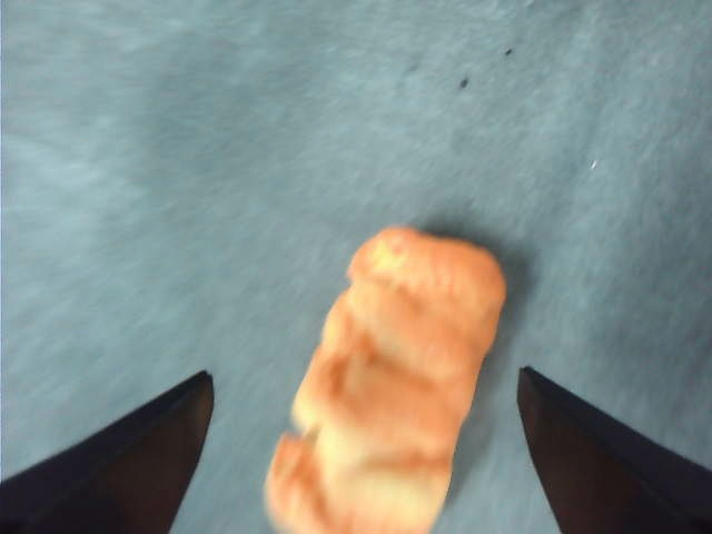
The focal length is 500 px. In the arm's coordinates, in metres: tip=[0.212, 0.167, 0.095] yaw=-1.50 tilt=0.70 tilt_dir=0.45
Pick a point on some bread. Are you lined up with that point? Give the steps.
Bread: at (388, 373)
Where the gripper would land if it went straight down: (402, 390)
Offset right in the picture: about -0.004 m
Offset up in the picture: about 0.005 m
Picture right, in the arm's axes = (cos(yaw), sin(yaw)) = (cos(-1.50), sin(-1.50)) = (0.071, -0.997)
Picture up, in the arm's axes = (-sin(yaw), cos(yaw)) = (0.997, 0.071)
Move = offset right * picture right + offset up * picture up = -0.004 * (0.071, -0.997) + 0.005 * (0.997, 0.071) = (0.005, 0.004) m
New position = tip + move = (0.212, 0.167) + (0.005, 0.004) = (0.217, 0.171) m
Length of the move = sqrt(0.005^2 + 0.004^2) = 0.006 m
Lined up (within 0.02 m)? 0.006 < 0.02, so yes
